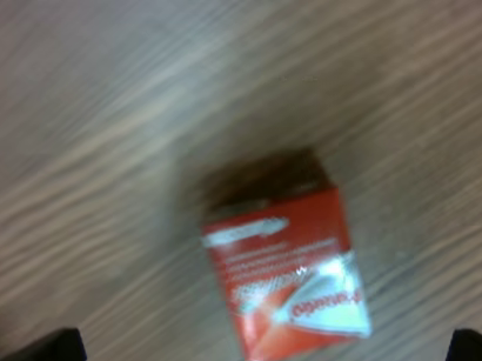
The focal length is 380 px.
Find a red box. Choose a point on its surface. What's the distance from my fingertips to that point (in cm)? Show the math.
Where the fingertips would meet: pixel (259, 350), depth ≈ 9.5 cm
Red box: pixel (280, 248), depth ≈ 18.9 cm
Forward = object depth − fingertip depth = 18.9 − 9.5 = 9.4 cm
Right of the fingertips ≈ 1.0 cm
Down from the fingertips ≈ -1.6 cm
Distance = √(forward² + right² + down²) = √(9.4² + 1.0² + (-1.6)²) = 9.6 cm
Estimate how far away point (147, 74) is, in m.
0.192
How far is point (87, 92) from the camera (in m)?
0.193
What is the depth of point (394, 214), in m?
0.221
